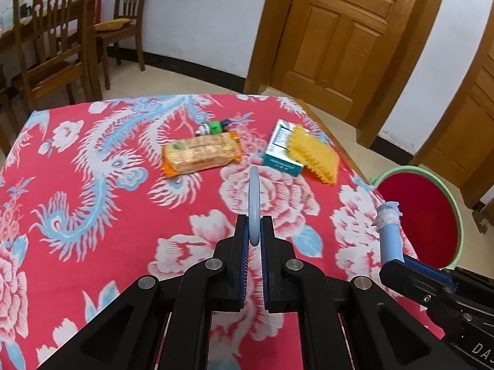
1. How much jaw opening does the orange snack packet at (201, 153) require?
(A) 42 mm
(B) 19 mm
A
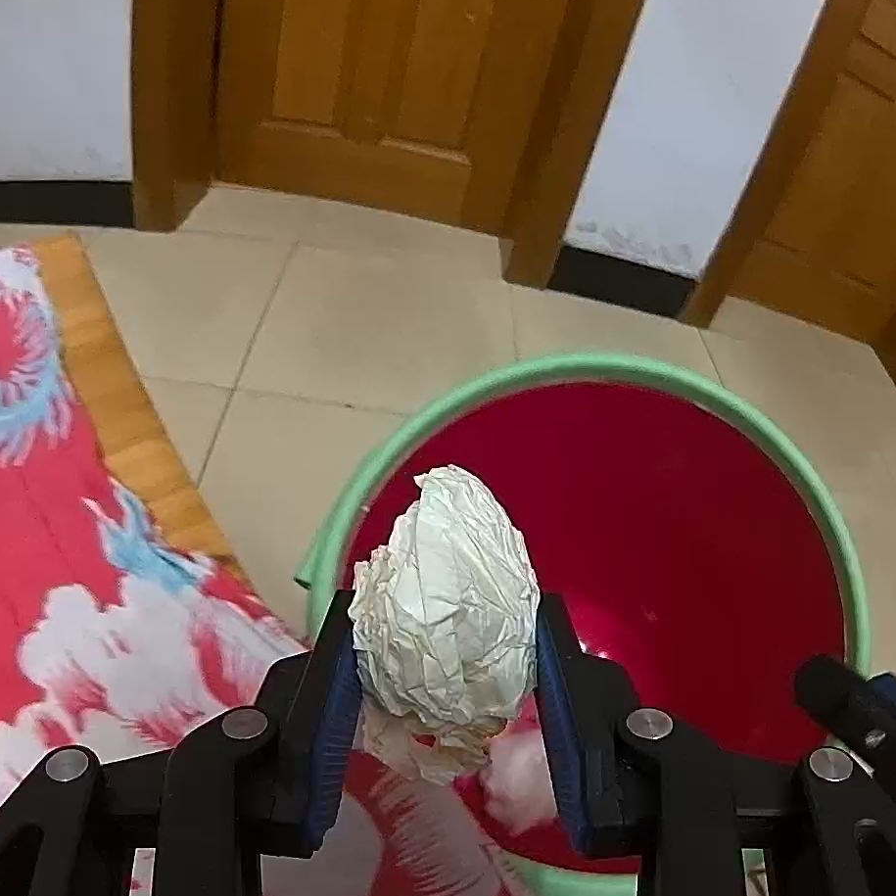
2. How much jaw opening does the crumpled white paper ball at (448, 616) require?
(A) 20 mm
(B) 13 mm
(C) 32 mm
C
